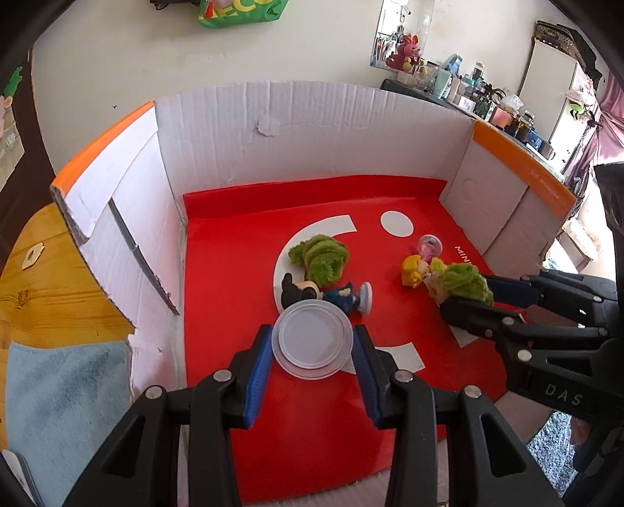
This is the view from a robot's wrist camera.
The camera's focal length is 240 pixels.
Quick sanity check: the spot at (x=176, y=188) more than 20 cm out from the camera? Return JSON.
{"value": false}
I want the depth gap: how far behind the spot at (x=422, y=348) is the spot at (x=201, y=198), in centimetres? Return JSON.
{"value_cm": 3.1}
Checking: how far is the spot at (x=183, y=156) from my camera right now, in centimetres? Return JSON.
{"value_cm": 13.5}
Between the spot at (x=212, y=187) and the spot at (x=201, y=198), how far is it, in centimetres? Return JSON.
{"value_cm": 1.3}
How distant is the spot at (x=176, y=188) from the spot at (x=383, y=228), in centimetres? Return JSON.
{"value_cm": 17.1}
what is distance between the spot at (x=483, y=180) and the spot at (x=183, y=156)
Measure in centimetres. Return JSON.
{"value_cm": 26.0}
